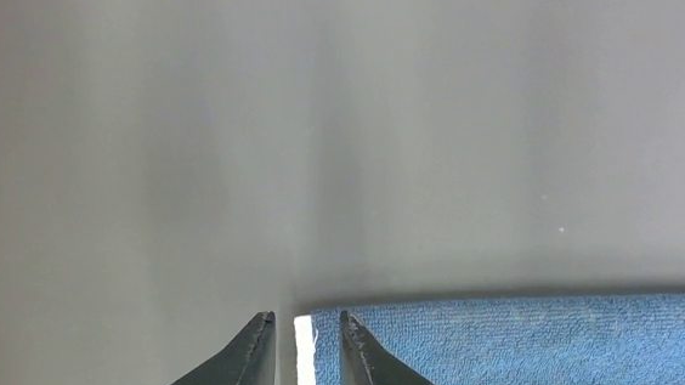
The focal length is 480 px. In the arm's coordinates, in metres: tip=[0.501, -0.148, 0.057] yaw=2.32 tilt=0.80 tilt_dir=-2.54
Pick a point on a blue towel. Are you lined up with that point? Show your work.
Blue towel: at (565, 354)
Spot straight below the gripper: (294, 307)
Error right in the image ≈ 0.111 m
Error up in the image ≈ -0.023 m
Image right, in the arm's axes = (cos(yaw), sin(yaw)) = (cos(2.32), sin(2.32)) = (-0.681, 0.732)
Image up, in the arm's axes = (-sin(yaw), cos(yaw)) = (-0.732, -0.681)
Move = error right · image right + error up · image up = 0.111 · (-0.681, 0.732) + (-0.023) · (-0.732, -0.681) = (-0.059, 0.097) m
Target = tip + move = (0.501, -0.148) + (-0.059, 0.097) = (0.442, -0.051) m
Length of the move = √((-0.059)² + 0.097²) = 0.114 m
Lined up (within 0.02 m)? 0.114 ≥ 0.02, so no
